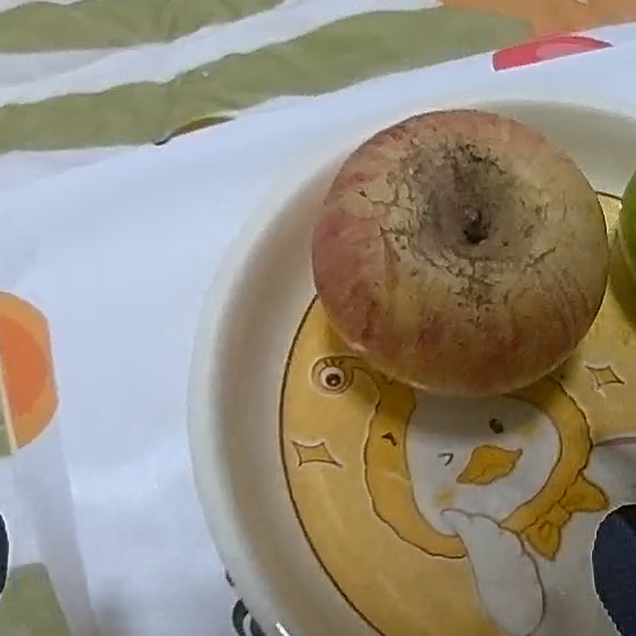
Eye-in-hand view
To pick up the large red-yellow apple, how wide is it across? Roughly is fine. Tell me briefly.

I'd say 66mm.

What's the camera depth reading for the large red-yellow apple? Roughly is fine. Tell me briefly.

The large red-yellow apple sits about 144mm away.

